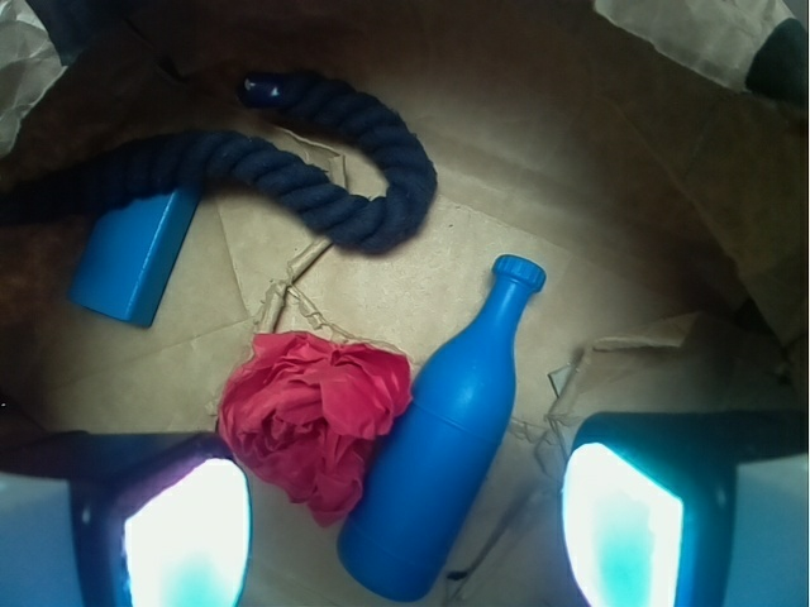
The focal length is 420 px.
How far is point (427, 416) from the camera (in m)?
0.12
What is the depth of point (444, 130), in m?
0.16
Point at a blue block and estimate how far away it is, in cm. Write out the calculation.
Position in the image: (136, 240)
Edge pixels: (107, 315), (152, 197)
Apparent size = sqrt((152 - 107)^2 + (315 - 197)^2) = 126 px
Actual size ≈ 4.7 cm
Distance from the camera = focal length * actual size / apparent size = 420 * 4.7 / 126 = 15.7 cm
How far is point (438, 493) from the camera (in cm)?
11.7
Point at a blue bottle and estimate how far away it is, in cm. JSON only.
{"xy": [425, 477], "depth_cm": 11.8}
